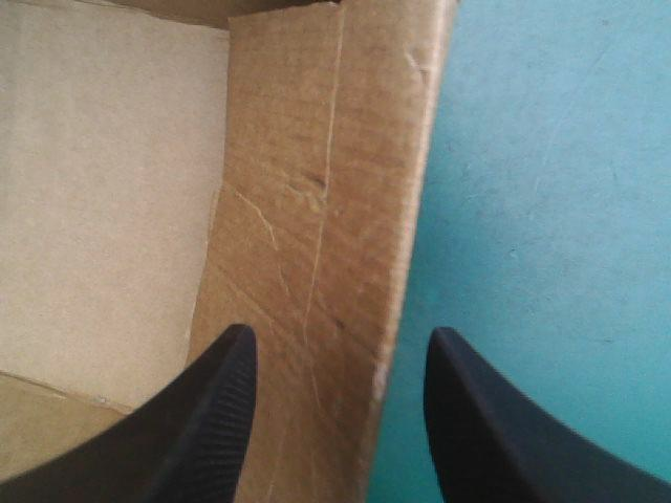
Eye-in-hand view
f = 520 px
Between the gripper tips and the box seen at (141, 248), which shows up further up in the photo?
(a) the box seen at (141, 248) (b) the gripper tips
a

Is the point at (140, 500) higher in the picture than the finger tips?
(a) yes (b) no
b

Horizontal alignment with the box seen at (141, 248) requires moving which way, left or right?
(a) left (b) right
a

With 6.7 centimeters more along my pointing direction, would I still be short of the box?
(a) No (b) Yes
b

